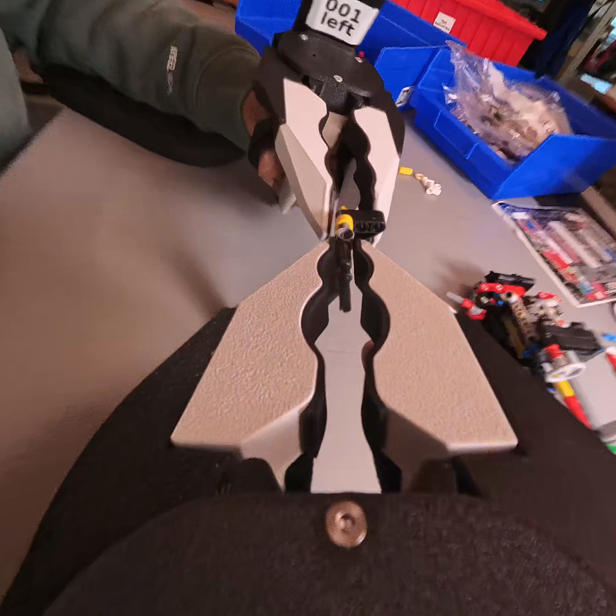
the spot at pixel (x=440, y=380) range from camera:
74mm
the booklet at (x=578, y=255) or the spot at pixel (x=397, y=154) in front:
The spot at pixel (x=397, y=154)
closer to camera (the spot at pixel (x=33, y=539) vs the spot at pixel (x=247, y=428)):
The spot at pixel (x=247, y=428)
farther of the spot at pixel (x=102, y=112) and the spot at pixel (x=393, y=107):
The spot at pixel (x=102, y=112)
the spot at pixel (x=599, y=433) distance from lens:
205mm
